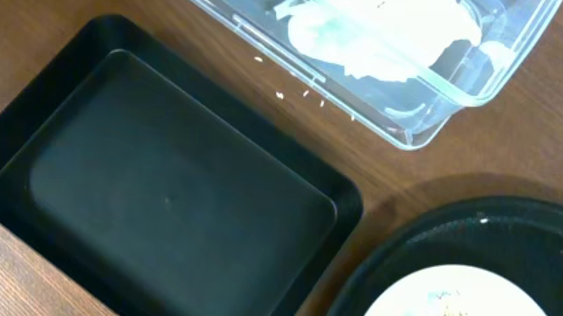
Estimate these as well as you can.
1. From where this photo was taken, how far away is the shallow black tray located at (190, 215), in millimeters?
About 374 mm.
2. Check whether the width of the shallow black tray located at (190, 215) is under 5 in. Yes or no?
No.
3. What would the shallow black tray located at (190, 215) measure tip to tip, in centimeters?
About 27.8 cm.
